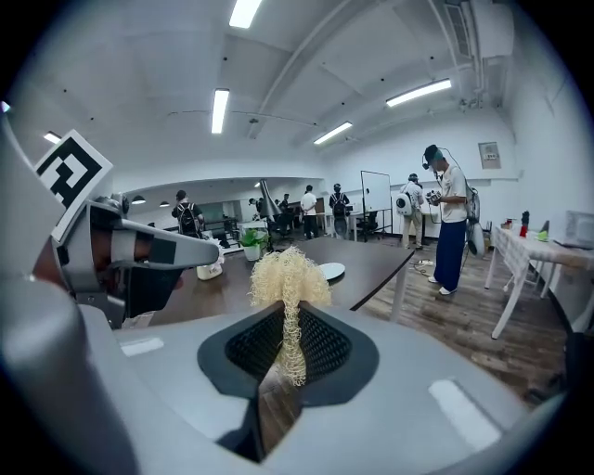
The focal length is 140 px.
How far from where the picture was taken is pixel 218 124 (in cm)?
201.4

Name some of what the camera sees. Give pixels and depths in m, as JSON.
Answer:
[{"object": "pale yellow scrubber", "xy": [287, 288], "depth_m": 0.105}, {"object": "plate", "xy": [329, 271], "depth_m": 0.566}]

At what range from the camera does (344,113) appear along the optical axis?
268.6 cm

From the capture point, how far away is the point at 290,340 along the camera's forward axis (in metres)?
0.096

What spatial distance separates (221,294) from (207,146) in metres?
4.295

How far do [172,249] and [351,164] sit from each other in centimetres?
496.9

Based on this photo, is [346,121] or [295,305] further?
[346,121]

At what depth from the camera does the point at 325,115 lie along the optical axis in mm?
2916

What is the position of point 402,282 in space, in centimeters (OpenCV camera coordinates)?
(61.9, 28.2, 67.2)

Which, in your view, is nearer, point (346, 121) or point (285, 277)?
point (285, 277)

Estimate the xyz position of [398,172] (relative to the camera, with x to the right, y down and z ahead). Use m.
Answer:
(2.646, -1.588, 2.945)

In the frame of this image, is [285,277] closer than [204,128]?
Yes

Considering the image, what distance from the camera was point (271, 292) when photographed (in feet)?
0.380

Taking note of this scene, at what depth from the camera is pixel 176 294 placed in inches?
18.05

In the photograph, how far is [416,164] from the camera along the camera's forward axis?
2528 mm

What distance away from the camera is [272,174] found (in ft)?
13.841

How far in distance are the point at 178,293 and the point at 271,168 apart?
4379 millimetres

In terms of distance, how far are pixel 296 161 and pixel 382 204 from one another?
3135 mm
